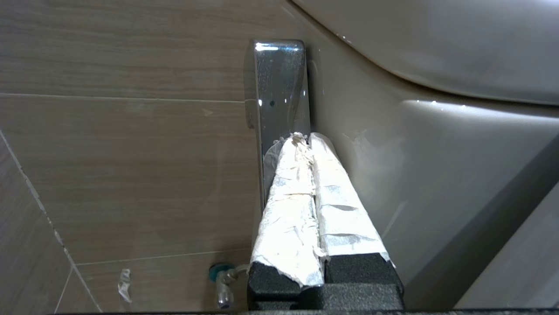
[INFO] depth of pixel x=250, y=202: 514 mm
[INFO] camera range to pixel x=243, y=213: 532 mm
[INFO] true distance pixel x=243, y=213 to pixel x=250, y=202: 34 mm
